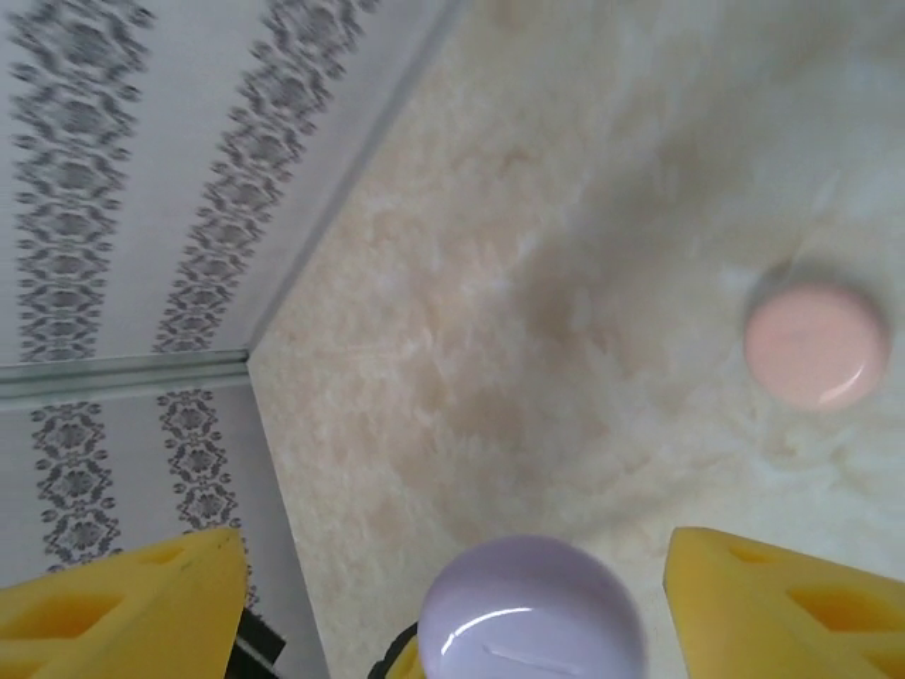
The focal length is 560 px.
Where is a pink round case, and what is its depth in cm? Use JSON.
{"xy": [818, 344], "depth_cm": 20.9}
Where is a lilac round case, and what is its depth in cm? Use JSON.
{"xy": [530, 616], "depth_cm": 11.1}
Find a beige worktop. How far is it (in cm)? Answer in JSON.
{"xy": [566, 255], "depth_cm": 32.1}
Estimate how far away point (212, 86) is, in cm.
40.2
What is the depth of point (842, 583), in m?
0.071
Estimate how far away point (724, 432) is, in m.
0.258
